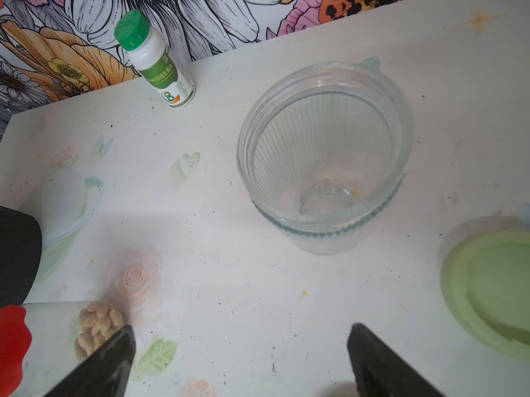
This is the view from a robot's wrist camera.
To grasp the pale green lid at pixel column 504, row 269, the jaws have to slide right.
Depth-wise, along the approach, the pale green lid at pixel column 504, row 269 lies in front of the fingers by 2.5 in.
